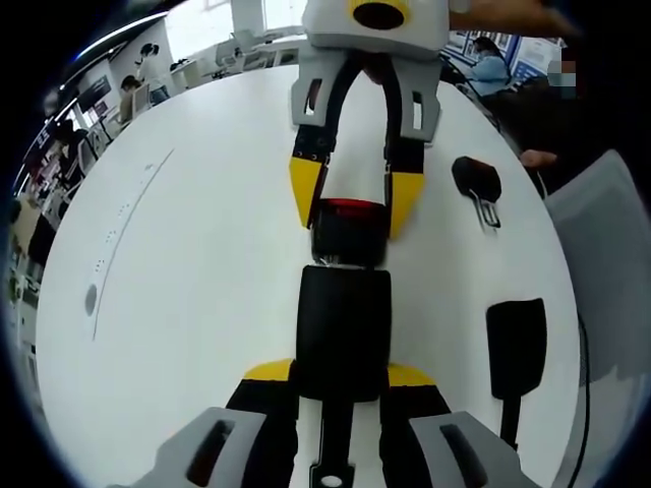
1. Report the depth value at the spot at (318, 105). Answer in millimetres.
About 116 mm
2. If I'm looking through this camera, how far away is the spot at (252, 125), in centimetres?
About 24.9 cm
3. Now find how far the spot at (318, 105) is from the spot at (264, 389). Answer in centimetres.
About 16.4 cm
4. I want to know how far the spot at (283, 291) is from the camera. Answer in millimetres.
About 151 mm
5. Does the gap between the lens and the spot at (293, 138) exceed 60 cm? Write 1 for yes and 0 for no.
0
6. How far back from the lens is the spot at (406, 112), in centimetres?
About 10.9 cm
